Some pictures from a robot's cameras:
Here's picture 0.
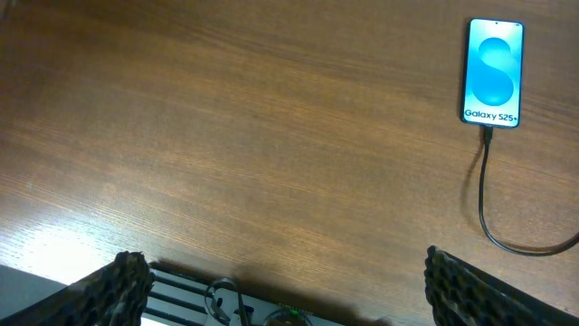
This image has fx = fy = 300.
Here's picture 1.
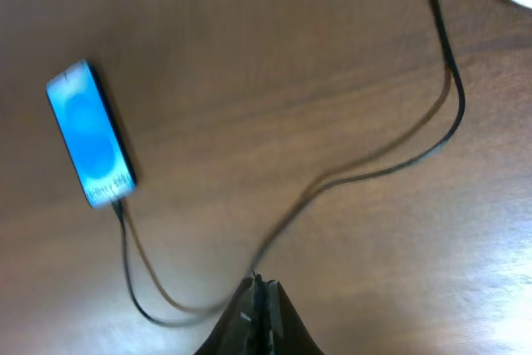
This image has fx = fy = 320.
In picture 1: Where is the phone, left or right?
left
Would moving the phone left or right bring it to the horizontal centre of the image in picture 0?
left
